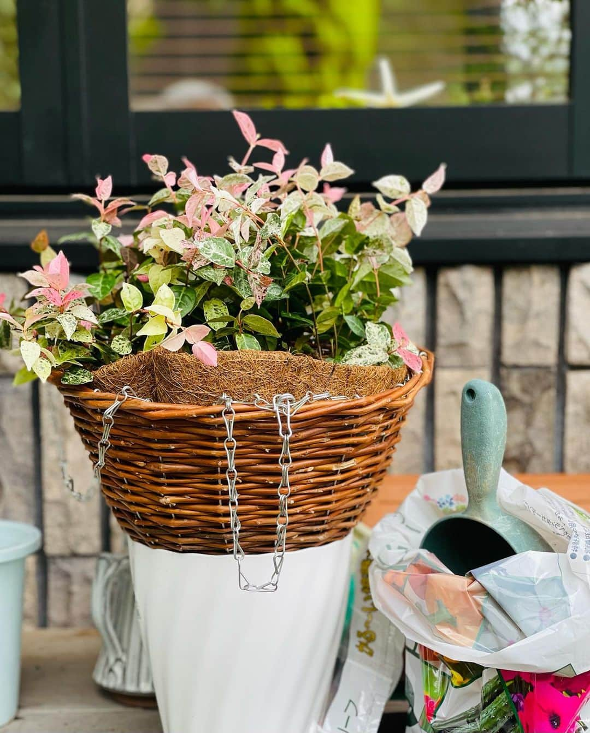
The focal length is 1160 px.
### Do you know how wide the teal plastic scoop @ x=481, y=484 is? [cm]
7 cm

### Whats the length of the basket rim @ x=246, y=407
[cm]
28 cm

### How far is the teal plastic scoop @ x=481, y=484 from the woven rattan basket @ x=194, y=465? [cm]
24 cm

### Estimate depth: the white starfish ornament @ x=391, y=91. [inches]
59 in

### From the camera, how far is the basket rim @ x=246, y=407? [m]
0.88 m

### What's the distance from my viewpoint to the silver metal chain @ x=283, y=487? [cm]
91 cm

